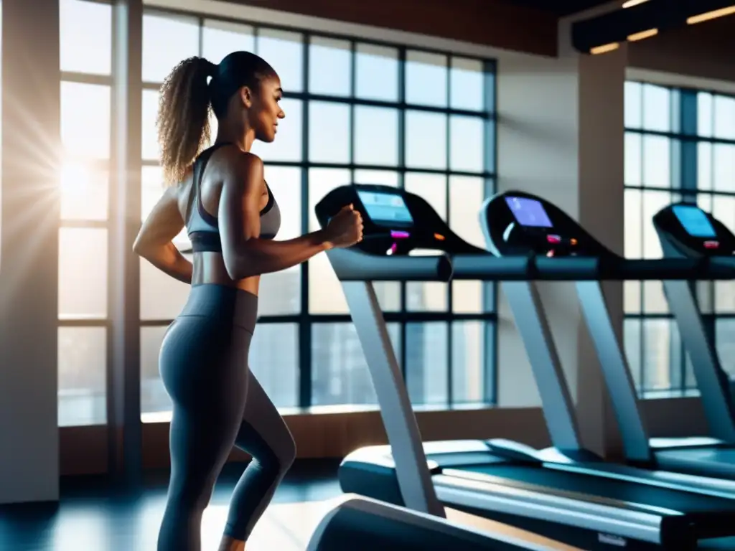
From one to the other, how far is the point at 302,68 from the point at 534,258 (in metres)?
2.98

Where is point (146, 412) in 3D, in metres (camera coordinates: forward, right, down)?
(5.67, -1.33, 0.83)

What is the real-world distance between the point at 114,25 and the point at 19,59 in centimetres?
72

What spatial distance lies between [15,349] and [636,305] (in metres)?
4.62

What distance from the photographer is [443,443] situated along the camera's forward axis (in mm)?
4523

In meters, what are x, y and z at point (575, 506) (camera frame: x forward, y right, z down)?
(3.35, 0.74, 0.82)

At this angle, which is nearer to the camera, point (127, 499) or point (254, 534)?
point (254, 534)

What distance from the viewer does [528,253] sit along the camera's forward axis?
3.87 meters

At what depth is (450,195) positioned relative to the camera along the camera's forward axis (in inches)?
264

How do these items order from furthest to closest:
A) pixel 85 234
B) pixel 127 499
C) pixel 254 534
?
pixel 85 234, pixel 127 499, pixel 254 534

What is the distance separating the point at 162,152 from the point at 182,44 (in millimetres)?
3765

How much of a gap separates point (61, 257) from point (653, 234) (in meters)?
4.44

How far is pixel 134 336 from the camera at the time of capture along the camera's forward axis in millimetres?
4918

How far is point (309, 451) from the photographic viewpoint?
586cm

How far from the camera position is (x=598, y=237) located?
6465mm

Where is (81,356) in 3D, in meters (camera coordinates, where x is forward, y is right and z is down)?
(5.45, -1.65, 0.47)

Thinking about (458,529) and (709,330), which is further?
(709,330)

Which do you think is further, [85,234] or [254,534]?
[85,234]

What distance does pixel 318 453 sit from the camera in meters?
5.90

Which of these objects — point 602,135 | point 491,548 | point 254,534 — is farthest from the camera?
point 602,135

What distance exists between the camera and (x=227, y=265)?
2.00 metres

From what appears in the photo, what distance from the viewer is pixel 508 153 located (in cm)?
684

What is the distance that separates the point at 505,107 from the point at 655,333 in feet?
7.03
